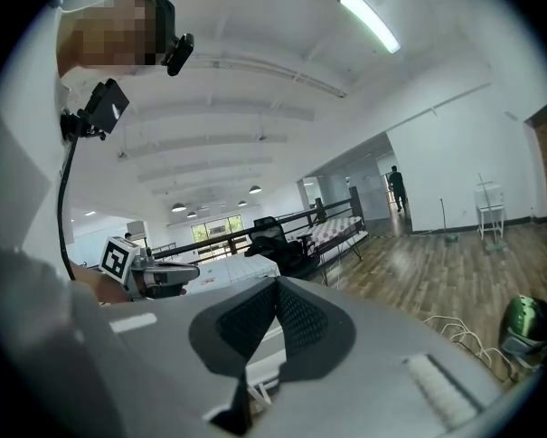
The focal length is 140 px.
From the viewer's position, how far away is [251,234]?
73.00 inches

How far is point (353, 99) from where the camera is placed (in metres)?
2.21

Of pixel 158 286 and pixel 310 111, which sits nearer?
pixel 158 286

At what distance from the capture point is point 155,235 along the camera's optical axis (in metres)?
4.85

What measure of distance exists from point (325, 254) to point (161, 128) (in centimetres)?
469.5

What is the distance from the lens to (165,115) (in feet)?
6.18

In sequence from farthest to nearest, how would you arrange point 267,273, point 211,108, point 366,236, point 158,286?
point 366,236, point 211,108, point 267,273, point 158,286

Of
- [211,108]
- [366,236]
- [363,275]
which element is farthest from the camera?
[366,236]

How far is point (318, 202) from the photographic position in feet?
14.15

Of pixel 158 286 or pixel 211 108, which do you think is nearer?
pixel 158 286

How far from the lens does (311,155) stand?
3.98 metres

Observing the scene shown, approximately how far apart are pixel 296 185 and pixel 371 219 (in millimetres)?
3081

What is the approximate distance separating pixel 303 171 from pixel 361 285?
395.3 cm

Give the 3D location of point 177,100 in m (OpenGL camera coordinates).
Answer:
(-1.895, 2.266, -1.803)

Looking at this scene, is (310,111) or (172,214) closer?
(310,111)

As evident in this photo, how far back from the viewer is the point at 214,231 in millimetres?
6087

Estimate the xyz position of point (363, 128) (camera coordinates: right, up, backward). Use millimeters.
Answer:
(1990, 2002, -2337)

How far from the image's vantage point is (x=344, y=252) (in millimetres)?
2546

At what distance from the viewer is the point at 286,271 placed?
144.1 cm

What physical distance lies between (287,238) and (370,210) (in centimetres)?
390.2

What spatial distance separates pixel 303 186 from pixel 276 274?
14.993 feet

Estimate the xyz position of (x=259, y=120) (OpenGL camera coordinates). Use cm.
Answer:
(-38.6, 269.3, -324.2)

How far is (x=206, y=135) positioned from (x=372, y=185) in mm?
5534
